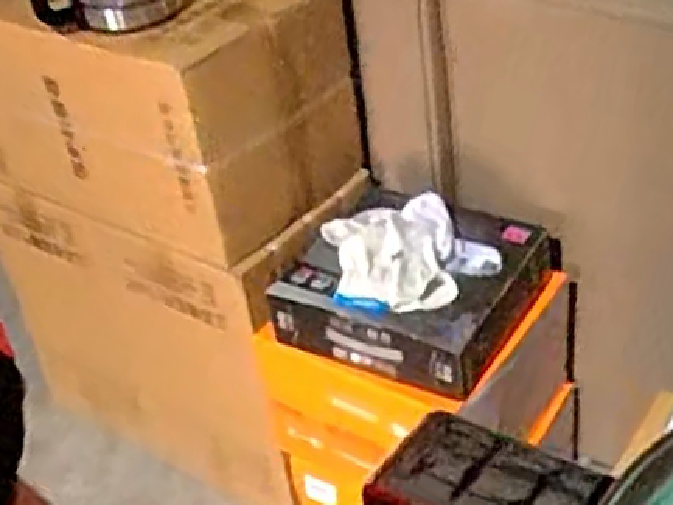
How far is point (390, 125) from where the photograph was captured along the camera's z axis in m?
1.56

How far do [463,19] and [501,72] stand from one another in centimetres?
9.2

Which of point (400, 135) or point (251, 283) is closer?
point (251, 283)

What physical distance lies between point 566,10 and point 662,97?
16.1 cm

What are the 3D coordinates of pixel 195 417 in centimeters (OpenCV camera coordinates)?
(-25.3, 29.5, 187.5)

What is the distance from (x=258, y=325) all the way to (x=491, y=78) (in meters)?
0.46

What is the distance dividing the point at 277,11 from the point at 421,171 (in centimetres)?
33.6

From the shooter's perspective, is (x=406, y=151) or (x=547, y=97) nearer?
(x=547, y=97)

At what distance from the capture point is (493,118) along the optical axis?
4.689 feet

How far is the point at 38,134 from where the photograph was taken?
150.7 centimetres

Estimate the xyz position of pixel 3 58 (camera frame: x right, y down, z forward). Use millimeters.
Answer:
(-453, -266, 1451)

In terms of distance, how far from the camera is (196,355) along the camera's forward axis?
1.83m

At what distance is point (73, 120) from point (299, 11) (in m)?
0.34

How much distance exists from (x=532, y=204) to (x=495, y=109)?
164mm

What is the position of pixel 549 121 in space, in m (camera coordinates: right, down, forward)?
(0.288, -0.177, 1.386)

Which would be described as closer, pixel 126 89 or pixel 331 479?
pixel 126 89

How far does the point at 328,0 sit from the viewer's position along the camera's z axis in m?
1.39

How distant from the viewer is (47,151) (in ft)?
4.96

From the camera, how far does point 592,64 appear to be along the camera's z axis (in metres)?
1.28

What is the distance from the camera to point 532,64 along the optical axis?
132.8cm

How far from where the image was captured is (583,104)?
133.8 cm
